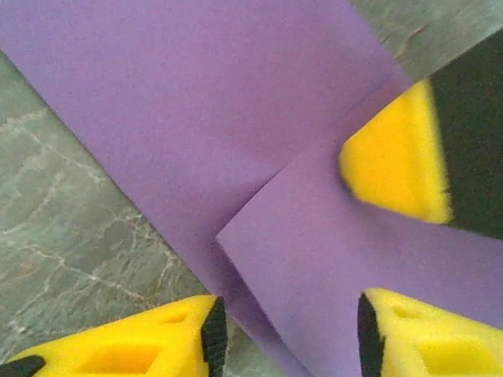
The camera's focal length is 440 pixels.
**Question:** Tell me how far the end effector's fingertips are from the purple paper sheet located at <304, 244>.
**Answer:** 1.5 inches

